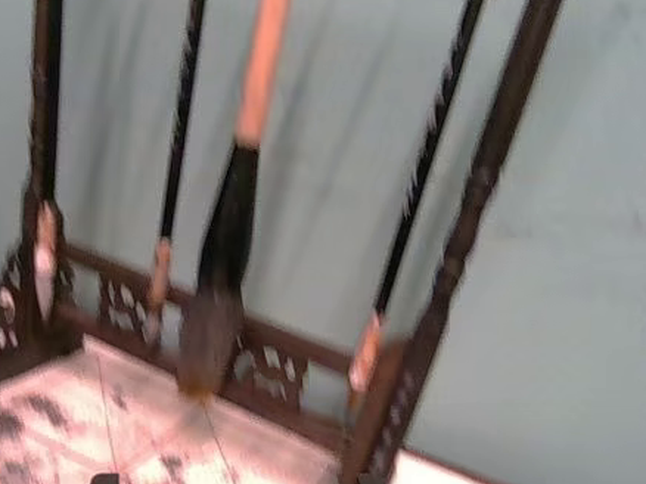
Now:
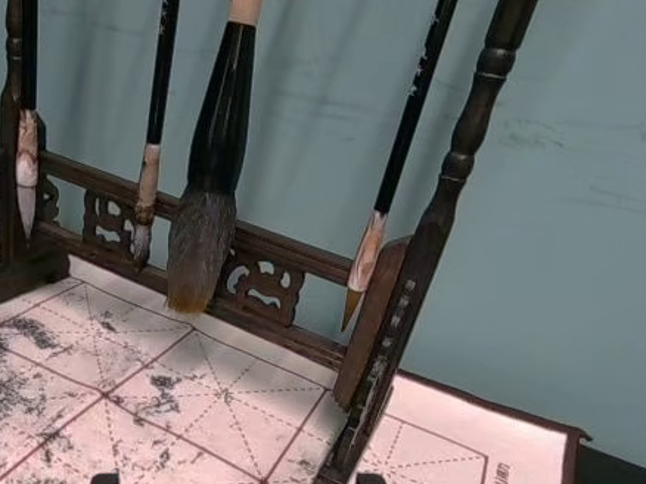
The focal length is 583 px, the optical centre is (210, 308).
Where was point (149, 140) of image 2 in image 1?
[161, 236]
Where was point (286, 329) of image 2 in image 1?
[292, 413]
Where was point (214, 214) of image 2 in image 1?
[222, 310]
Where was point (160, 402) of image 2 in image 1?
[169, 482]
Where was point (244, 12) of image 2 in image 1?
[248, 138]
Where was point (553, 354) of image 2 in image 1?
[555, 437]
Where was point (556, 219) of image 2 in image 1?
[551, 307]
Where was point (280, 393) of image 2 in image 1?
[288, 476]
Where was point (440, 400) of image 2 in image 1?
[444, 480]
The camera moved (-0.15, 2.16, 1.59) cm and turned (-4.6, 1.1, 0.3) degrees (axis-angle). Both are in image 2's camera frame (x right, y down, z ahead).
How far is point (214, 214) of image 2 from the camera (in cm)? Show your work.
In image 1: (222, 310)
Lens distortion: small
Without the rotation = (222, 310) rotated by (4.6, -1.1, -0.3) degrees = (211, 263)
Shift in y = 263 - 214 = 49 px
Pixels from centre = 263 - 308 = -45 px
Depth = (focal length * move down - pixels from centre * move ahead) / shift = (583 * 2.16 - (-45) * 1.59) / 49 = (1259.28 - (-71.55)) / 49 = 1330.83 / 49 = 27.2 cm
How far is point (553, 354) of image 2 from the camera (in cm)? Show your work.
In image 1: (555, 437)
Lens distortion: small
Without the rotation = (555, 437) rotated by (4.6, -1.1, -0.3) degrees = (536, 386)
Shift in y = 386 - 354 = 32 px
Pixels from centre = 386 - 308 = 78 px
Depth = (focal length * move down - pixels from centre * move ahead) / shift = (583 * 2.16 - 78 * 1.59) / 32 = (1259.28 - 124.02) / 32 = 1135.26 / 32 = 35.5 cm
